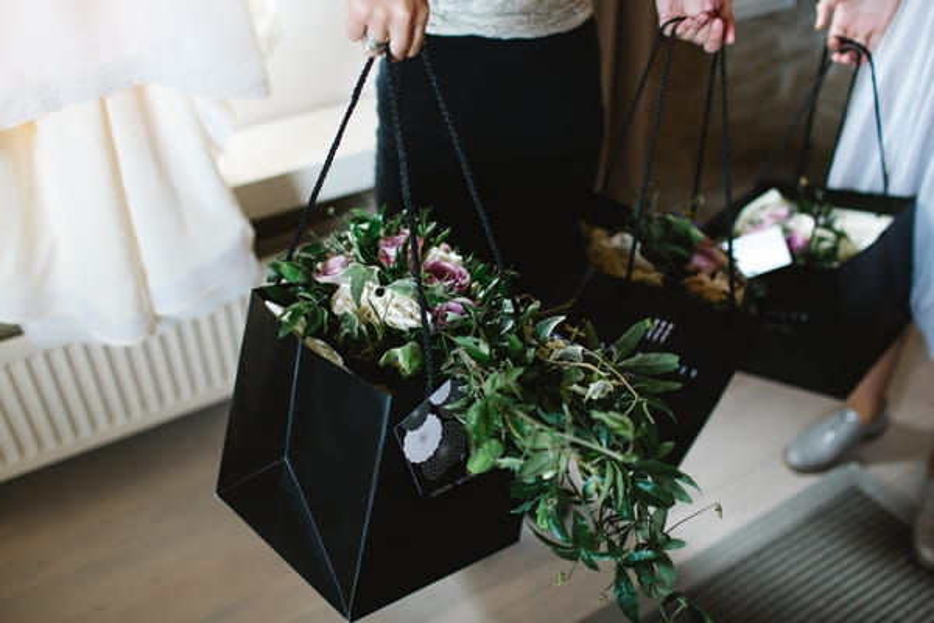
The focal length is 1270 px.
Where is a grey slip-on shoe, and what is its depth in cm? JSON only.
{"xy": [832, 439], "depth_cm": 208.0}
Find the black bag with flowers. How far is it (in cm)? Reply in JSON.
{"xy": [357, 430], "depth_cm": 117.4}
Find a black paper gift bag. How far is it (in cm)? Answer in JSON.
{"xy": [665, 304], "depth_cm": 154.8}
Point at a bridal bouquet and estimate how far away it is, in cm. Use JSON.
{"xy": [813, 226], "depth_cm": 183.0}
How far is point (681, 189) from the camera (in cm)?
244.0
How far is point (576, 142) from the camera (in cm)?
170.8
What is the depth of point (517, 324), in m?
1.219
